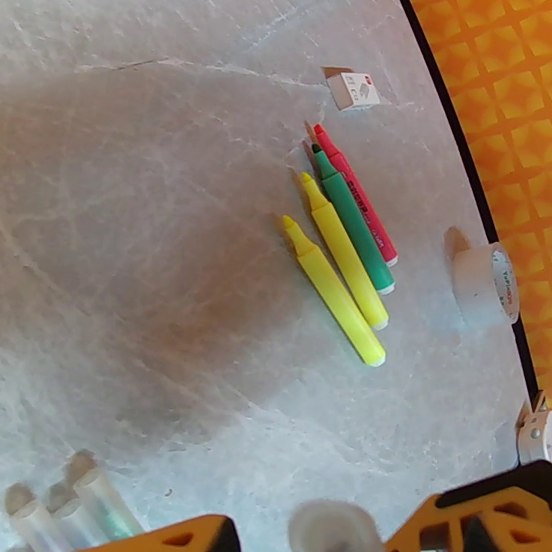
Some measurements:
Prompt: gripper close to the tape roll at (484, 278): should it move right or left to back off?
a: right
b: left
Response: b

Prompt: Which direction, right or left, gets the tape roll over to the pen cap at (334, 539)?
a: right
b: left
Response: b

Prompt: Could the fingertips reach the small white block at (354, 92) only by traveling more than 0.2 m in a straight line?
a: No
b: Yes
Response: b

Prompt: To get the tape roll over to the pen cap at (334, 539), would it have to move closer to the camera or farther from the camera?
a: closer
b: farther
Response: a

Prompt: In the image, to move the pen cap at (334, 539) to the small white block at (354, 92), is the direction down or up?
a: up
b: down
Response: a

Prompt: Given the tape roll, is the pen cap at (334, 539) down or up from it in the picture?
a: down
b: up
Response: a

